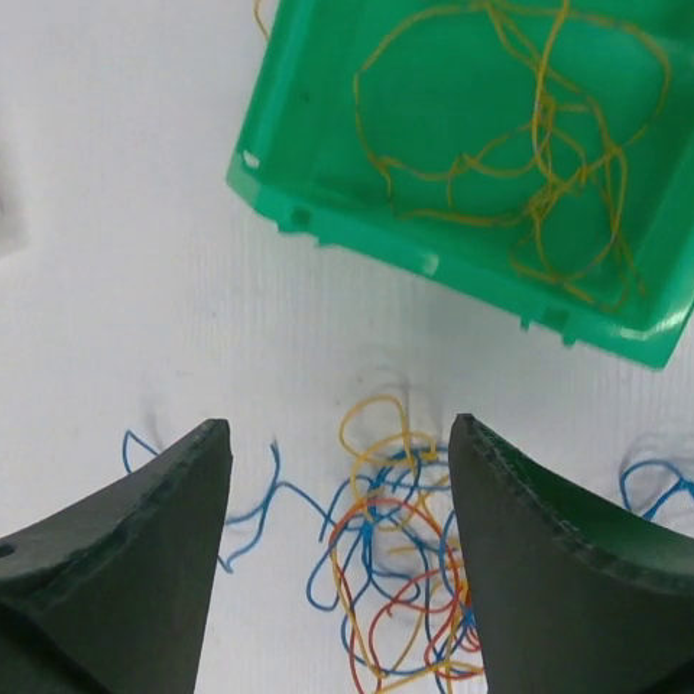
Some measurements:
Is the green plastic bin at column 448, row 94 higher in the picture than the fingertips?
Yes.
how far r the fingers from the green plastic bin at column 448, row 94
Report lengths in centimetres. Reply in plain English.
The distance from the fingertips to the green plastic bin is 17.8 cm.
